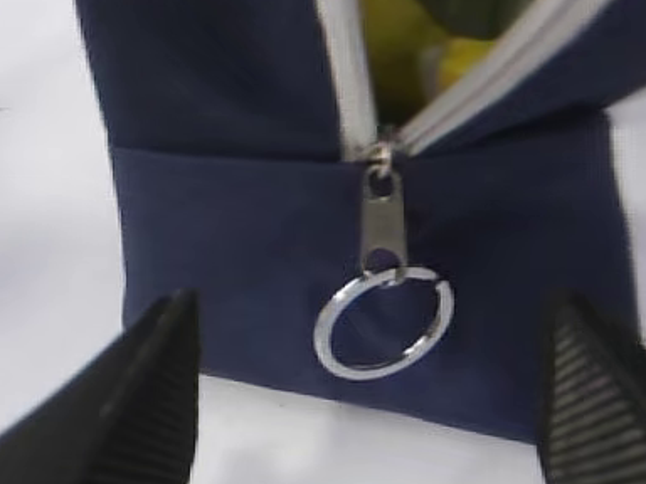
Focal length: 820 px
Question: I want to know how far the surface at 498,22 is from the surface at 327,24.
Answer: The straight-line distance between the surface at 498,22 and the surface at 327,24 is 4.7 inches.

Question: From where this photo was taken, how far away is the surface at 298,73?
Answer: The z-distance from the camera to the surface at 298,73 is 5.1 inches.

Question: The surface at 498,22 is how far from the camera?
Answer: Along the camera's viewing axis, the surface at 498,22 is 8.8 inches out.

